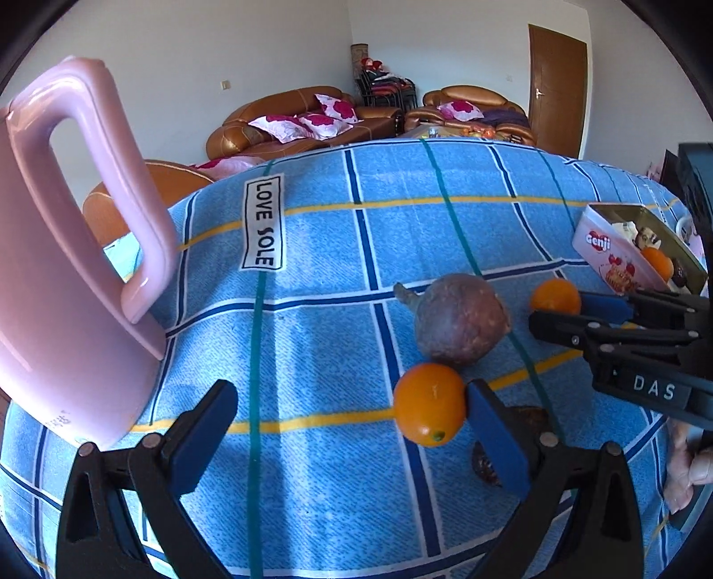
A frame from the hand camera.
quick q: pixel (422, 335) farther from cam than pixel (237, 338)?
No
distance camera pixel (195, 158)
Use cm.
It's roughly 172.5cm from the lens.
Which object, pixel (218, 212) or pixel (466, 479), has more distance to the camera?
The farther one is pixel (218, 212).
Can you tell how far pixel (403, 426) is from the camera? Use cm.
Approximately 10.2cm.
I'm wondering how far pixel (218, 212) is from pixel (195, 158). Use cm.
It's about 219.2cm.
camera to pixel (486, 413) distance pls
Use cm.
8.4cm or so.
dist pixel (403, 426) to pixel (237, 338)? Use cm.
Roughly 10.7cm.
